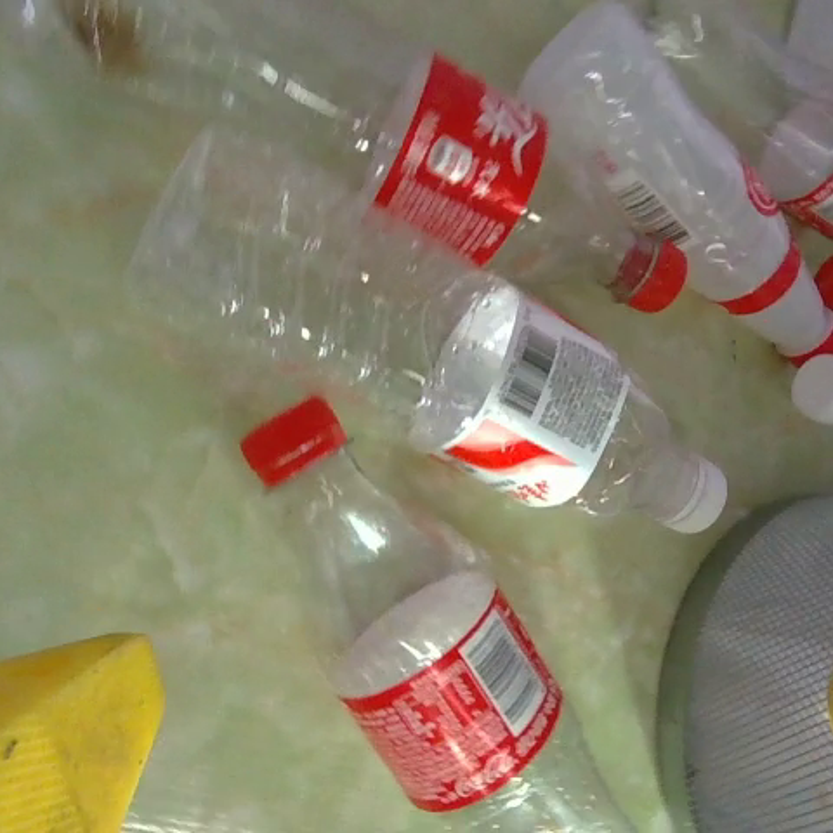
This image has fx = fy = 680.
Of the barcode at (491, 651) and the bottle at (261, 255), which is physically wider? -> The bottle.
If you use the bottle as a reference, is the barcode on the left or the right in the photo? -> Right.
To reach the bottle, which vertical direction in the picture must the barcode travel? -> Up.
